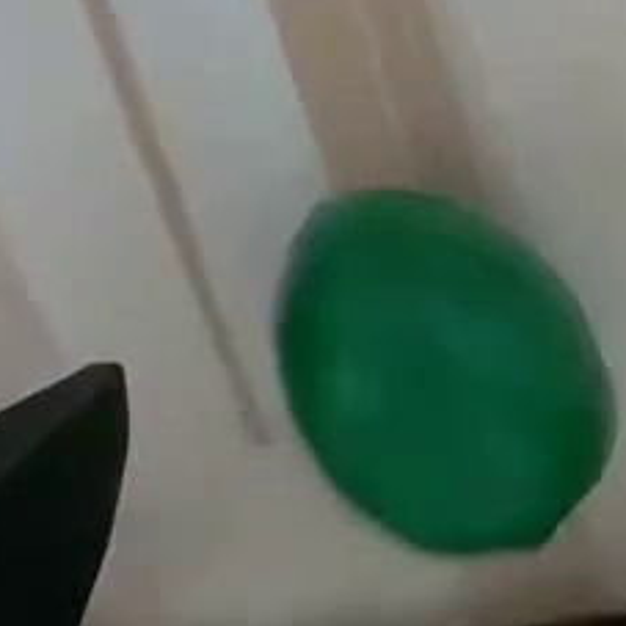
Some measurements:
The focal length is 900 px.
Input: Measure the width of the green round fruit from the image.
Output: 3.3 in
